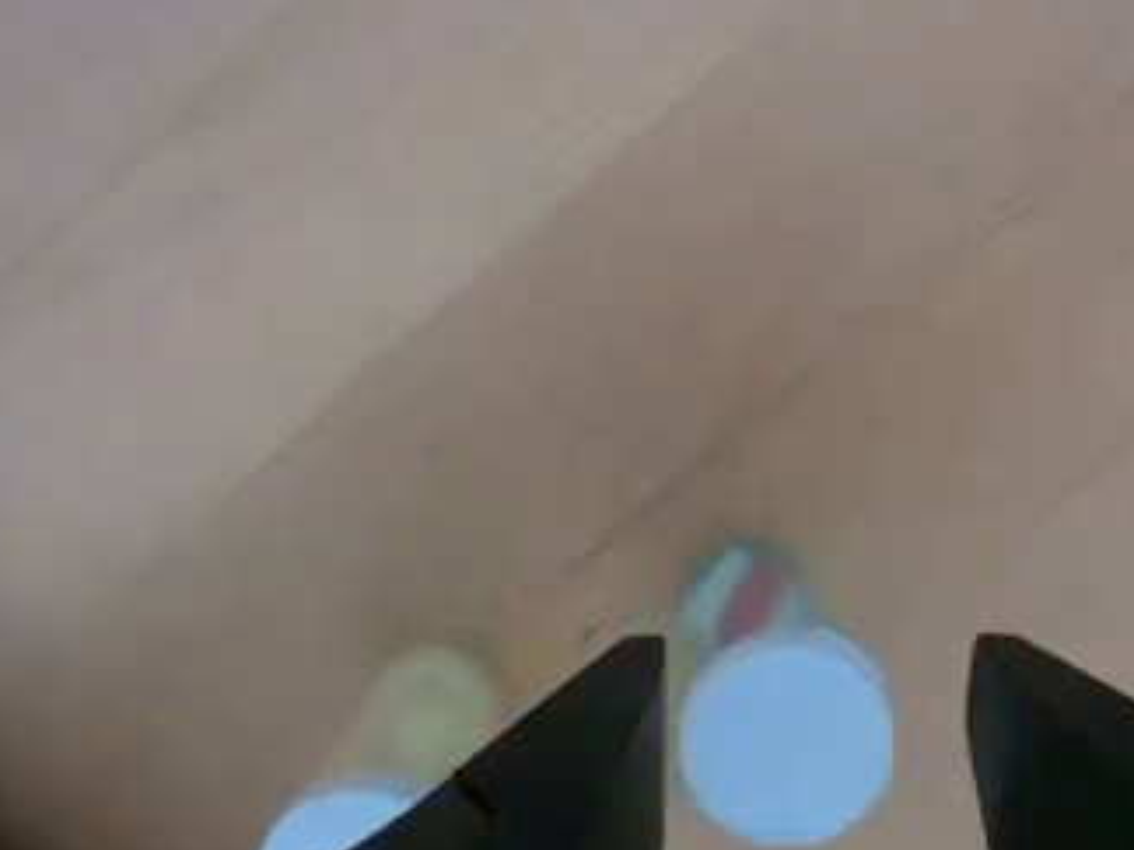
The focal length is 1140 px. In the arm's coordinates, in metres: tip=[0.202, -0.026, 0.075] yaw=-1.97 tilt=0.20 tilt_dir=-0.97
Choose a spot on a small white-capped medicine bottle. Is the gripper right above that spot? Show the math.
Small white-capped medicine bottle: pixel (782, 736)
Going straight down, the gripper lands at: (762, 610)
Error right in the image ≈ 0.002 m
Error up in the image ≈ -0.014 m
Image right, in the arm's axes = (cos(yaw), sin(yaw)) = (cos(-1.97), sin(-1.97)) = (-0.389, -0.921)
Image up, in the arm's axes = (-sin(yaw), cos(yaw)) = (0.921, -0.389)
Move = error right * image right + error up * image up = 0.002 * (-0.389, -0.921) + (-0.014) * (0.921, -0.389) = (-0.014, 0.004) m
New position = tip + move = (0.202, -0.026) + (-0.014, 0.004) = (0.188, -0.022) m
Length of the move = sqrt((-0.014)^2 + 0.004^2) = 0.015 m
Lined up (within 0.02 m)? 0.015 < 0.02, so yes
